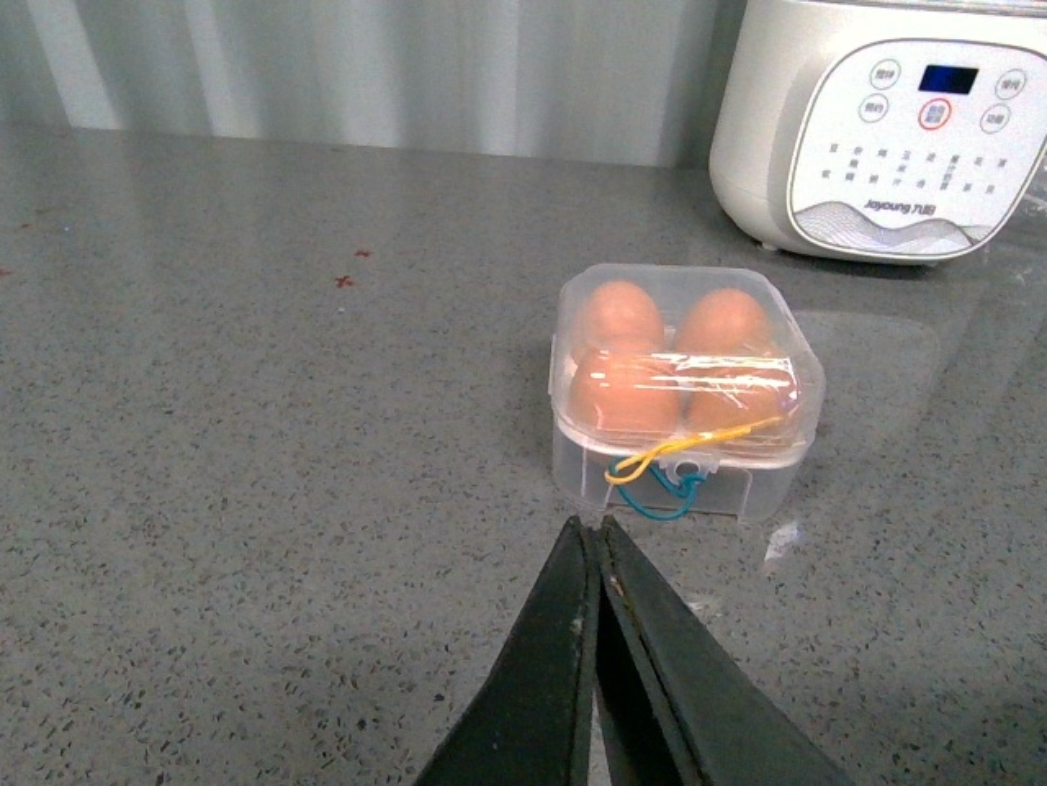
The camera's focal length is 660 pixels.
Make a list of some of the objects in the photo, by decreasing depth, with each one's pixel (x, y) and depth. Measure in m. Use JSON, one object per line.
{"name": "white rice cooker", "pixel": [879, 131], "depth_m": 0.406}
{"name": "brown egg", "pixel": [730, 321], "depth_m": 0.274}
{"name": "brown egg", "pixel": [619, 315], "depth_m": 0.272}
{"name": "brown egg", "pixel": [617, 398], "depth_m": 0.232}
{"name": "clear plastic egg container", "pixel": [712, 372], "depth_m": 0.230}
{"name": "brown egg", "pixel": [722, 397], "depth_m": 0.230}

